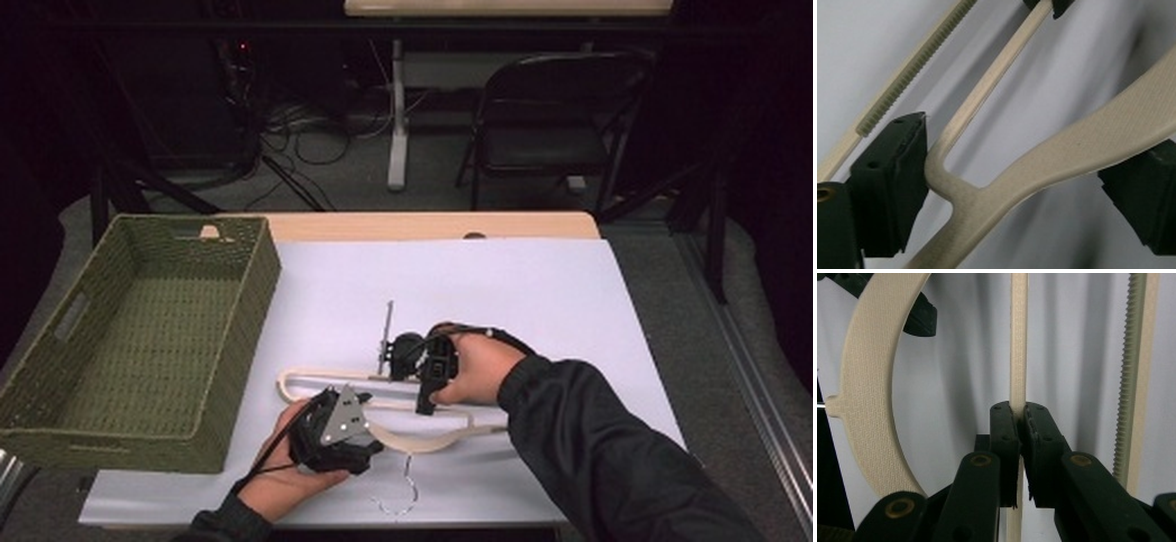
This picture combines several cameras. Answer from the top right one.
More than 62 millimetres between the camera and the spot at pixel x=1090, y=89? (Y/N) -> Y.
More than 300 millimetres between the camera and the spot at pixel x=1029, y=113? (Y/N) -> N.
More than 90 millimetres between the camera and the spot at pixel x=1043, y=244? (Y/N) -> Y.
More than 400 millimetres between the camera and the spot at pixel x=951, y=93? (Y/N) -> N.
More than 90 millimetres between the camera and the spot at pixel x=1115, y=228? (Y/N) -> Y.
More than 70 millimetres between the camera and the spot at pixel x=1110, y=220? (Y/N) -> Y.
